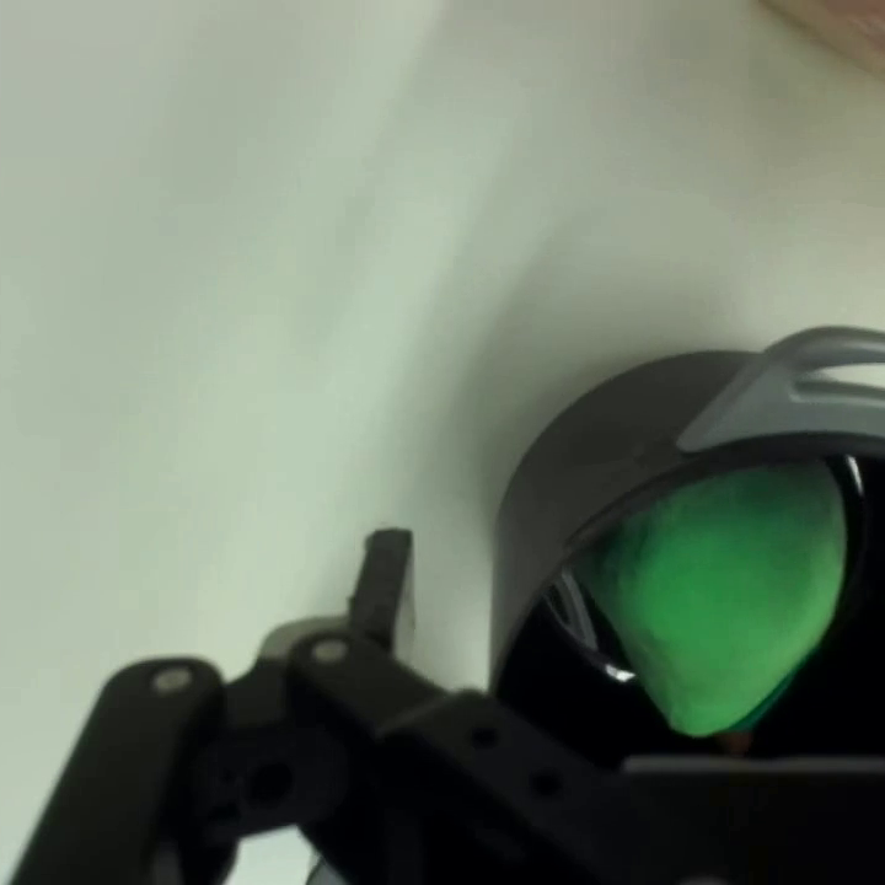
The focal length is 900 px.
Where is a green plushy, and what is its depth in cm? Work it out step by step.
Position in the image: (730, 579)
Edges: (626, 657), (846, 527)
Size in the image = √((846 − 626)² + (657 − 527)²) = 256 px
Physical size ≈ 5.3 cm
Depth = focal length × physical size / size in the image = 900 × 5.3 / 256 = 18.6 cm
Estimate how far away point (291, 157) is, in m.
0.211
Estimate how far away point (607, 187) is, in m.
0.215
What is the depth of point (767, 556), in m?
0.173
